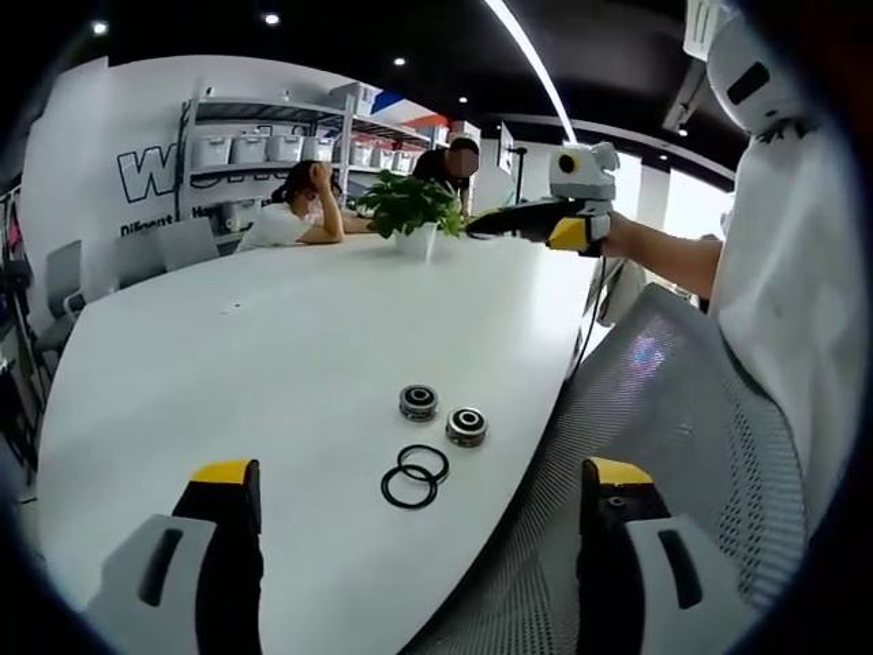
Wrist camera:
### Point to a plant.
(411, 208)

